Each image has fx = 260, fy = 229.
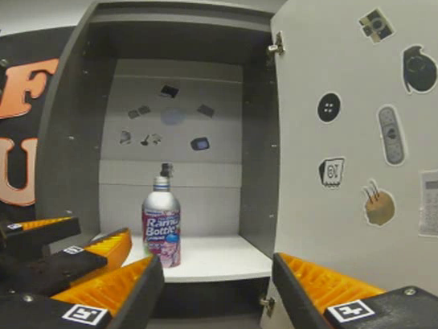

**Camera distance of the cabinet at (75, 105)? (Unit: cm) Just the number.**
39.8

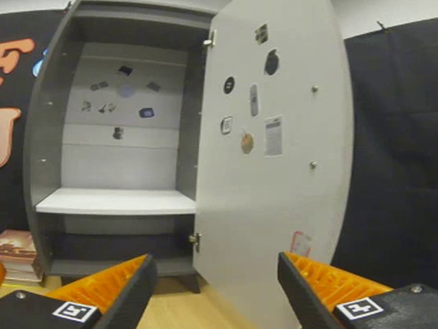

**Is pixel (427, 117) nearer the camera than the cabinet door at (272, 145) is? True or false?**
False

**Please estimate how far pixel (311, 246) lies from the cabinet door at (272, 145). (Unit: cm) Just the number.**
14.6

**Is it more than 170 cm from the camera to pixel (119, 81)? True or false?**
False

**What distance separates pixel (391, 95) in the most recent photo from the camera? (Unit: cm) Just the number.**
88.1

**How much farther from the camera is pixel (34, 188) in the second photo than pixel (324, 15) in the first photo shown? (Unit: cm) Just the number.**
16.1

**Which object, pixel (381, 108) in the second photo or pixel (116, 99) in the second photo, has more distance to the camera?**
pixel (381, 108) in the second photo

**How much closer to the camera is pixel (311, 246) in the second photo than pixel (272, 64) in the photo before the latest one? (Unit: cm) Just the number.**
21.8

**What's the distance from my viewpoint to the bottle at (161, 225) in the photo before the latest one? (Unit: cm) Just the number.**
39.9

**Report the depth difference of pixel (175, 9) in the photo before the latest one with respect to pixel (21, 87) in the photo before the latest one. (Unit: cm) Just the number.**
-28.1

